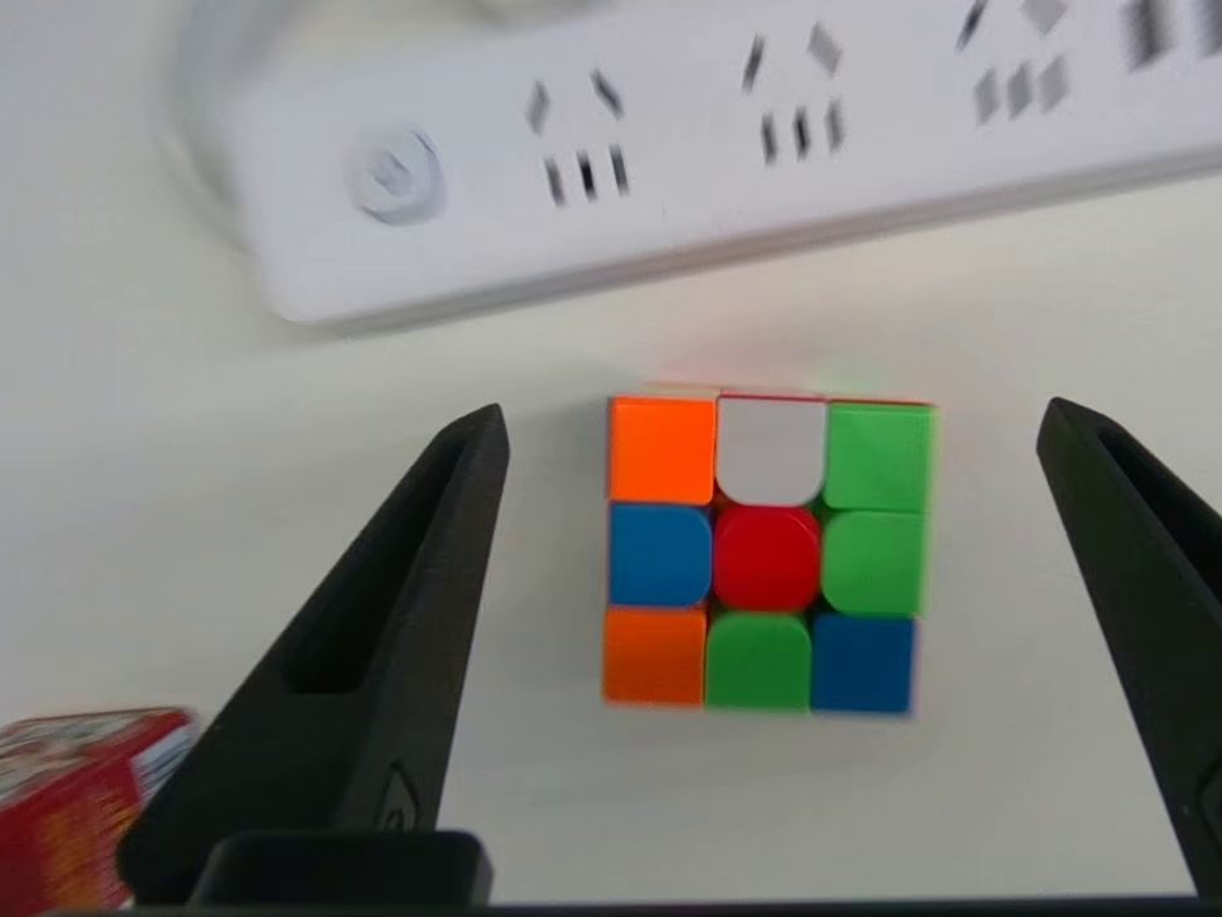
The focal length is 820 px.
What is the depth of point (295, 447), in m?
0.204
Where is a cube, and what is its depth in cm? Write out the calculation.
Pixel: (858, 645)
Opposite edges: (814, 661), (913, 666)
Size in the image = sqrt((913 - 814)**2 + (666 - 661)**2) = 99 px
Real size ~ 1.8 cm
Distance from the camera = focal length * real size / size in the image = 820 * 1.8 / 99 = 14.9 cm
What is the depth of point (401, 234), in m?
0.167
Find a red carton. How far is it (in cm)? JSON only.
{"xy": [15, 817], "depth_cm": 15.5}
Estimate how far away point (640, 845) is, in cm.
21.3
